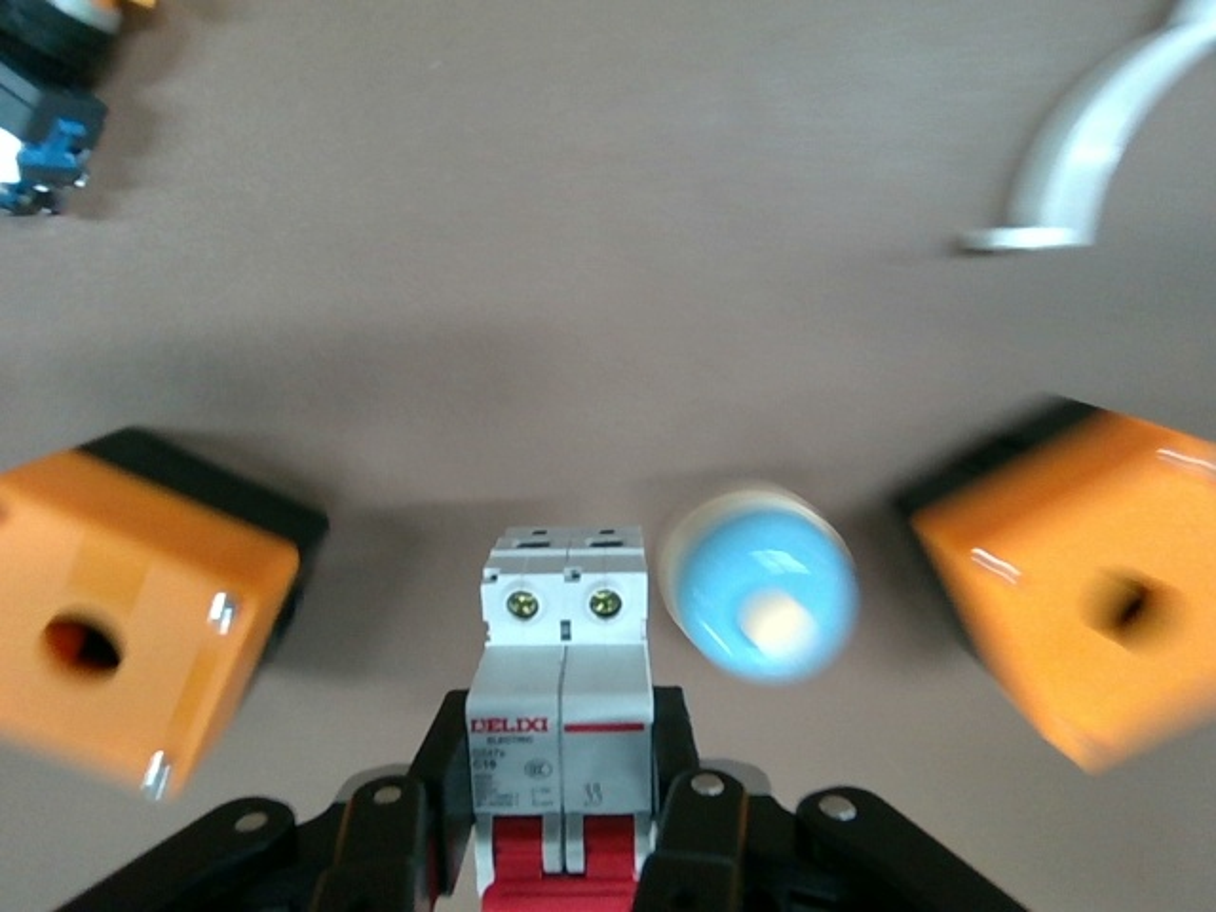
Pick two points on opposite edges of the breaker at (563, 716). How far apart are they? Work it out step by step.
True span ≈ 3.5 cm
Opposite edges: (468, 719), (652, 715)
Apparent span = sqrt((652 - 468)^2 + (719 - 715)^2) = 184 px
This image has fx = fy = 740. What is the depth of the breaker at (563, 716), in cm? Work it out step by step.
Distance from the camera = focal length * true span / apparent span = 740 * 3.5 / 184 = 14.1 cm
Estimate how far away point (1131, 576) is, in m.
0.21
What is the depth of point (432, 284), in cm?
23.8
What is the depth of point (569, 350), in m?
0.24
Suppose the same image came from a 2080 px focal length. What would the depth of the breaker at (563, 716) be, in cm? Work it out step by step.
Distance from the camera = focal length * true span / apparent span = 2080 * 3.5 / 184 = 39.6 cm
